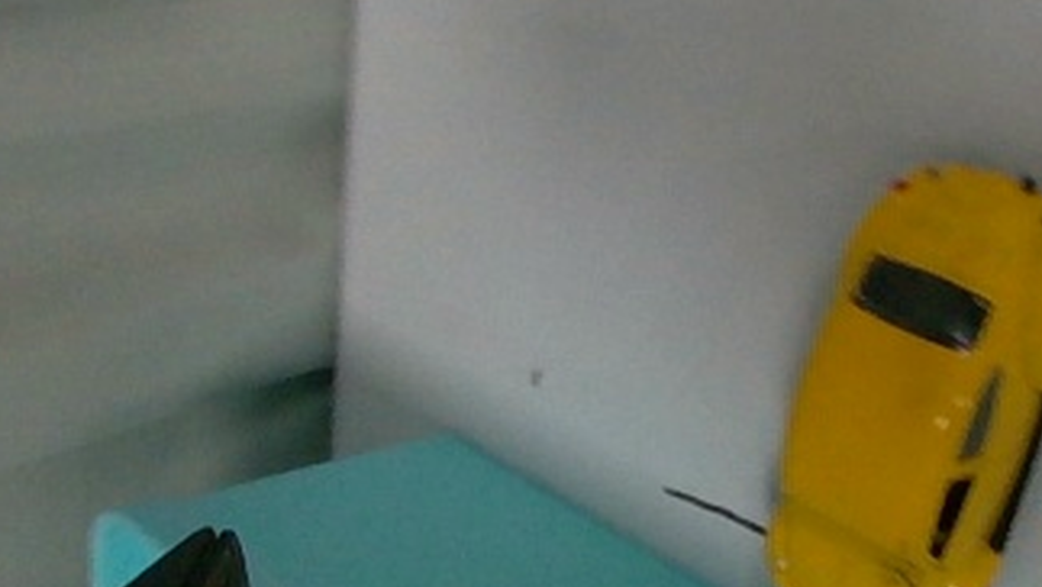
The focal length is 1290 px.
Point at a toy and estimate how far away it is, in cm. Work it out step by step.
Pixel: (927, 411)
Opposite edges: (805, 366), (1035, 450)
Size in the image = sqrt((1035 - 805)^2 + (450 - 366)^2) = 245 px
True size ≈ 4.9 cm
Distance from the camera = focal length * true size / size in the image = 1290 * 4.9 / 245 = 25.8 cm
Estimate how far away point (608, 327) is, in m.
0.338
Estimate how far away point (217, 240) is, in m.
0.360
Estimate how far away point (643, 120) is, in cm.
31.8
